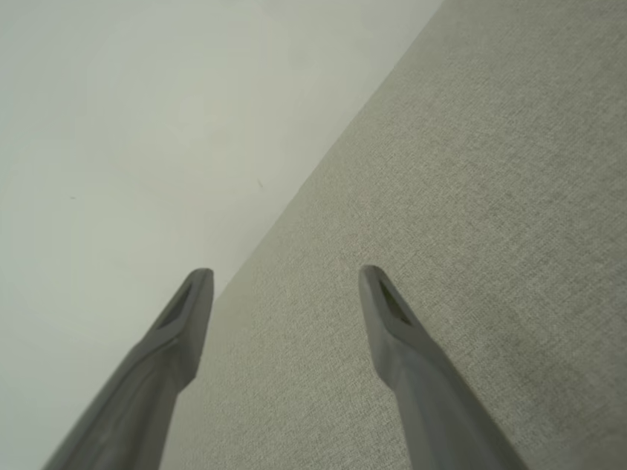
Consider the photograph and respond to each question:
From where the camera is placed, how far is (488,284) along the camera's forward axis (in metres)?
0.17

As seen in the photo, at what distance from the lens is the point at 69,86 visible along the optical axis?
0.52m

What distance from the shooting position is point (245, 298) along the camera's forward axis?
387mm

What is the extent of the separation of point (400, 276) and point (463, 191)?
0.189ft

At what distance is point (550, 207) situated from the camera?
6.35 inches

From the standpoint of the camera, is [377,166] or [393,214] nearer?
[393,214]

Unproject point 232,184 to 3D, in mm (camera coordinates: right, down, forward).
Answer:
(-138, -85, 616)

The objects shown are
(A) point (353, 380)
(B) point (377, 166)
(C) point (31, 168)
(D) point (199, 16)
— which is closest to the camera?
(A) point (353, 380)

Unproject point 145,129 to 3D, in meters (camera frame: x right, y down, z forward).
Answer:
(-0.260, -0.163, 0.560)

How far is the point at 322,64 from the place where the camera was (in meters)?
0.55

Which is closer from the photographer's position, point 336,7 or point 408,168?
point 408,168

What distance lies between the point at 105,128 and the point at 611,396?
0.64 m

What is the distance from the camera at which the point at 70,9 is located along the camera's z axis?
1.567 ft

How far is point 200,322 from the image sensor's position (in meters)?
0.09

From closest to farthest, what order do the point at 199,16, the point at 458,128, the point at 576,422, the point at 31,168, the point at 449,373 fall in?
the point at 449,373
the point at 576,422
the point at 458,128
the point at 199,16
the point at 31,168

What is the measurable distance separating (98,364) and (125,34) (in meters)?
0.68

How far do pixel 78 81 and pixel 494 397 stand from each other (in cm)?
62.8

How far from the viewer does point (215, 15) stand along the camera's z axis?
1.653ft

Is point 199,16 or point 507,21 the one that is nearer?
point 507,21

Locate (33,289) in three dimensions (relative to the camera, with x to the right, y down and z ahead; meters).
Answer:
(-0.549, 0.106, 0.668)

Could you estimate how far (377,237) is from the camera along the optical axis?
0.802 feet

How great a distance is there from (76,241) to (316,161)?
1.483 ft

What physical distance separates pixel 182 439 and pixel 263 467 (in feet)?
0.51
